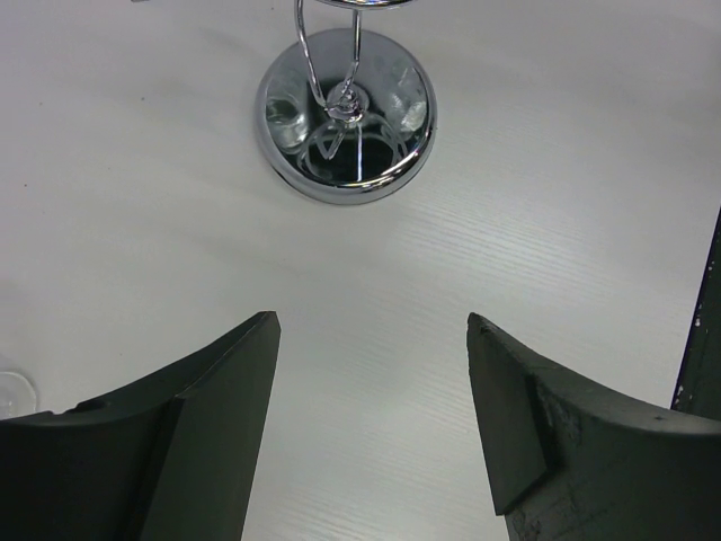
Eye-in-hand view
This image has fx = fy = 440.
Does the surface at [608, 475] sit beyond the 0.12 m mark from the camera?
No.

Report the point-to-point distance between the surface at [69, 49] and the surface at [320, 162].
0.244 m.

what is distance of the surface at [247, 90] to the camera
0.368 m.

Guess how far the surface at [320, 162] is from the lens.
0.341 m.

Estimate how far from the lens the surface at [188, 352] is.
0.336 m.

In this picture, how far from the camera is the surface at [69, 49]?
0.371 m.

